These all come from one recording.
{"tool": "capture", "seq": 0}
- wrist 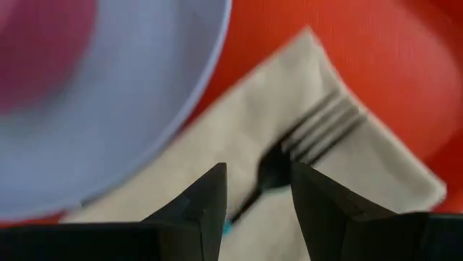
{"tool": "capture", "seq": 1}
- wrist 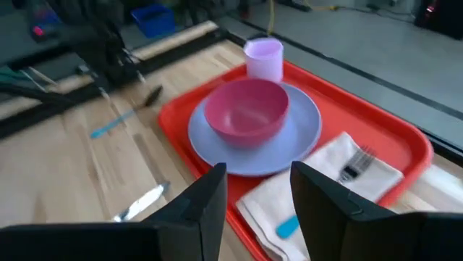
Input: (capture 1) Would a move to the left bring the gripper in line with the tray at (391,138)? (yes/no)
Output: No
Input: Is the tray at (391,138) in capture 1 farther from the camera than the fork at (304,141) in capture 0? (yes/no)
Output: Yes
